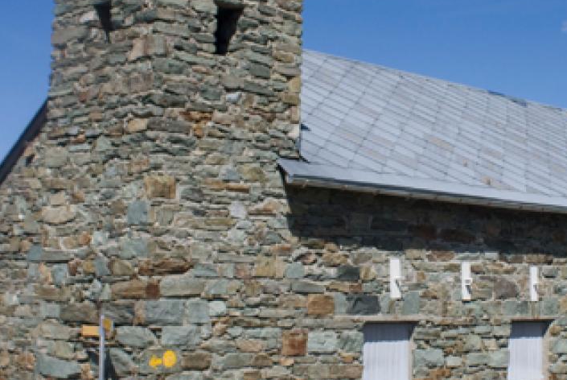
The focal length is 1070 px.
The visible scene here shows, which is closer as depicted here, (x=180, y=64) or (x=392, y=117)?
(x=180, y=64)

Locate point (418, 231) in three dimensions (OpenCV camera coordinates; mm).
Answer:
(2007, 616, 15832)

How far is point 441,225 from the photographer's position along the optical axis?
52.9 feet

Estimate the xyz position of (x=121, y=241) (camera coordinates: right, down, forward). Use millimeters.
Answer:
(-1987, 625, 13490)

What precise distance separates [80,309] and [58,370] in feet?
3.07

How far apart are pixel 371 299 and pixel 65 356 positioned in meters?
4.18

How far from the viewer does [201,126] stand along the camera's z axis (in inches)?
537

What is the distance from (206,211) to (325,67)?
6.68m

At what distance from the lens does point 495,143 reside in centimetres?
2006

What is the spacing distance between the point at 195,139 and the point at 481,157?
6.98m

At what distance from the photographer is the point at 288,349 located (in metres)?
14.1

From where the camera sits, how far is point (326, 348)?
1457 centimetres

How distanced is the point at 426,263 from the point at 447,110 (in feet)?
18.4

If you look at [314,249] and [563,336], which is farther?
[563,336]

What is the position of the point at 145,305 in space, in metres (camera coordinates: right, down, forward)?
(-1.66, 1.38, 13.16)

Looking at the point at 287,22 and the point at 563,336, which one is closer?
the point at 287,22

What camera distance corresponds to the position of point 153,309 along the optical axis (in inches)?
519

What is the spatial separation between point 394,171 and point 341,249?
1.90 metres

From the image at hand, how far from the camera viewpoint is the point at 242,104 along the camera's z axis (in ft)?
46.1

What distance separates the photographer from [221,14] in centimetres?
1438

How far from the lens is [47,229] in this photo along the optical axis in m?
15.1
